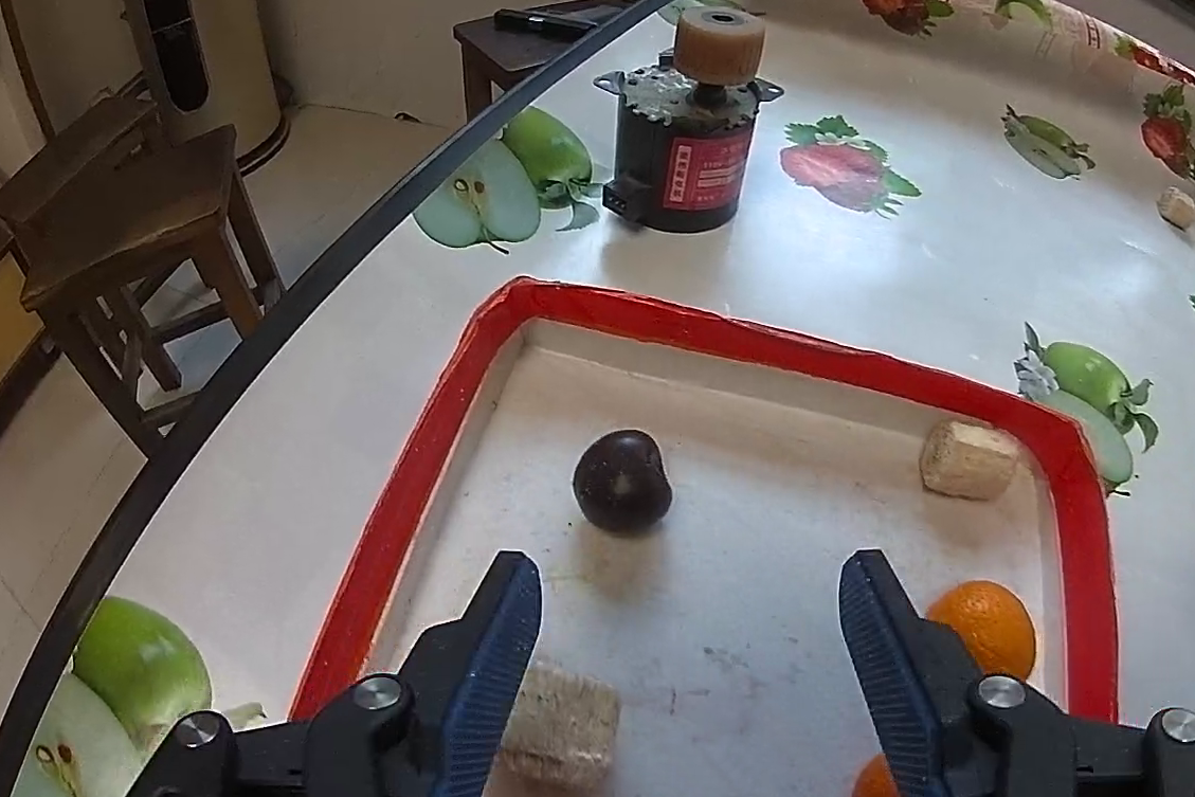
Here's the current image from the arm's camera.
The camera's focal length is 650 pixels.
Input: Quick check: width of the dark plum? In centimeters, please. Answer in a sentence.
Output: The real width of the dark plum is roughly 2.5 cm.
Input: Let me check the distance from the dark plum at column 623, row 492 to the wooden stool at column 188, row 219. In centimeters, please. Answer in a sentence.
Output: A string stretched from the dark plum at column 623, row 492 to the wooden stool at column 188, row 219 would measure 83.7 cm.
